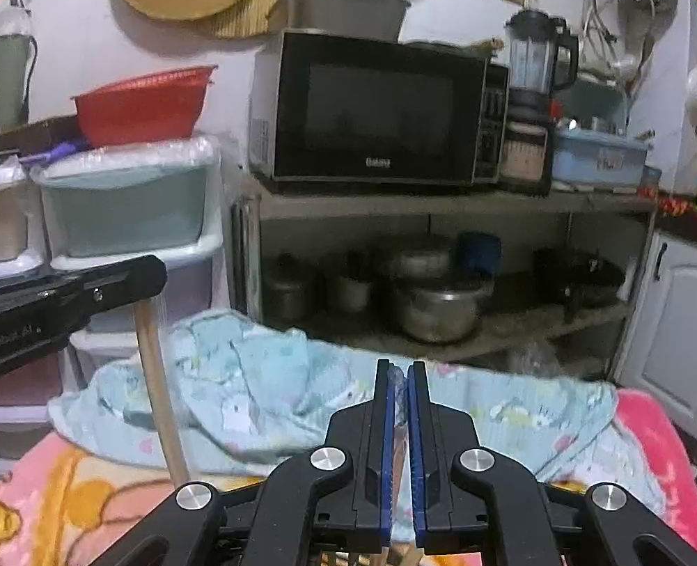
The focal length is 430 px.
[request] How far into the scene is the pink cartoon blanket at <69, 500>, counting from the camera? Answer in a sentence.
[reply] That's 34.9 cm.
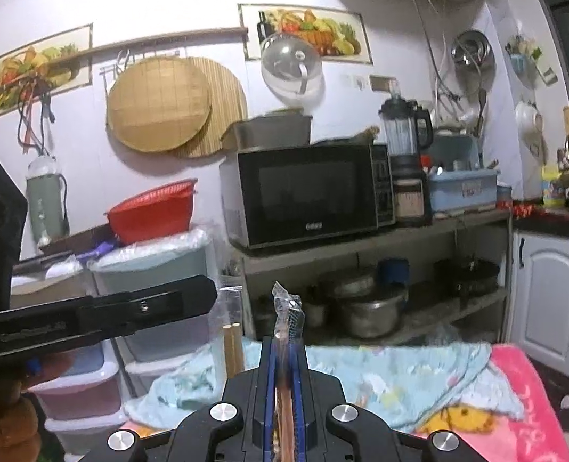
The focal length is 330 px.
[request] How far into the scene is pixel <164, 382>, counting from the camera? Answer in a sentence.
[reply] That's 62.9 cm.
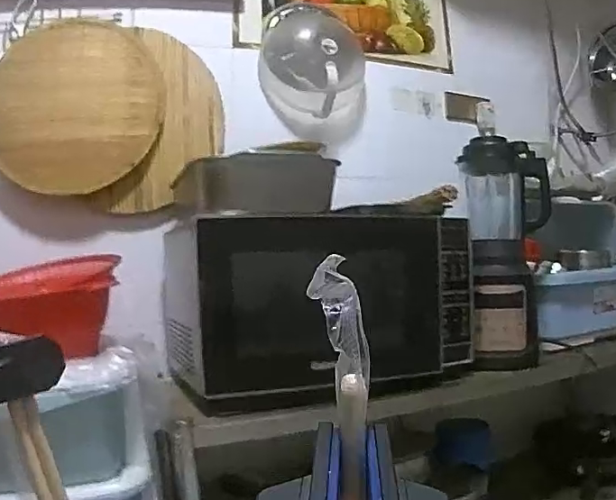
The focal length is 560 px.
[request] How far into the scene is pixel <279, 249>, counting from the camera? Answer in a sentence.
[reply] That's 79.5 cm.
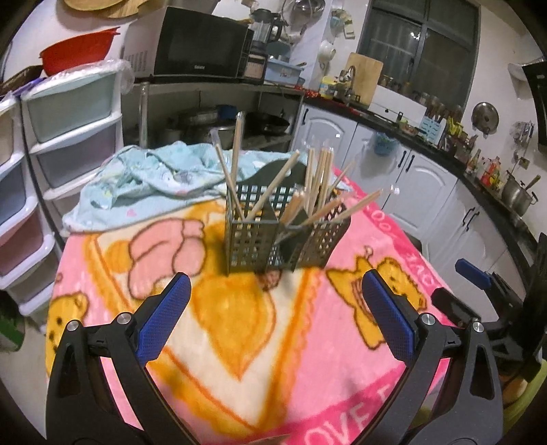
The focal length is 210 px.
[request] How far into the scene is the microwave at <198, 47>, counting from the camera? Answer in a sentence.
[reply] That's 52.3 cm.
